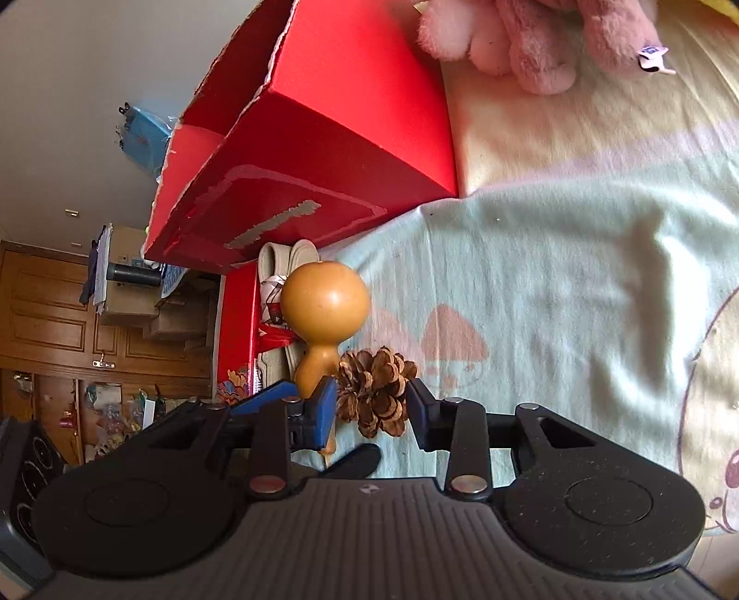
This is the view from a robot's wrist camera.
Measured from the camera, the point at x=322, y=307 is 0.170 m away.
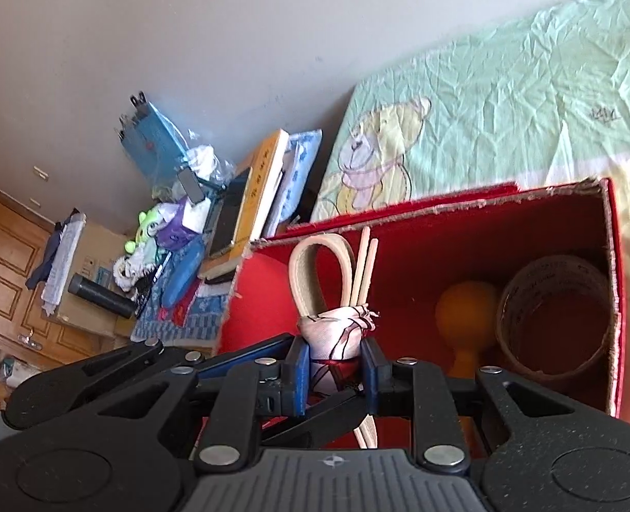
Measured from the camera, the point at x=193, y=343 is 0.643 m away.
